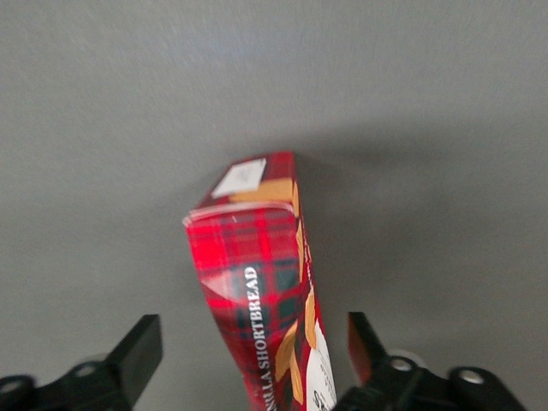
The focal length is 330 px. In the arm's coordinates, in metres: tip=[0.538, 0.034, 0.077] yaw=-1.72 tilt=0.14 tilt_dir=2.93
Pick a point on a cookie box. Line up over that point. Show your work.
Cookie box: pixel (261, 294)
Spot straight below the gripper: (251, 316)
Error right in the image: about 0.008 m
Error up in the image: about 0.036 m
Image right, in the arm's axes = (cos(yaw), sin(yaw)) = (cos(-1.72), sin(-1.72)) = (-0.149, -0.989)
Image up, in the arm's axes = (-sin(yaw), cos(yaw)) = (0.989, -0.149)
Move = error right * image right + error up * image up = 0.008 * (-0.149, -0.989) + 0.036 * (0.989, -0.149) = (0.034, -0.013) m
Goal = tip + move = (0.538, 0.034) + (0.034, -0.013) = (0.572, 0.021) m
Length of the move = sqrt(0.034^2 + (-0.013)^2) = 0.036 m
Lined up to begin with (within 0.02 m)? 0.036 >= 0.02, so no
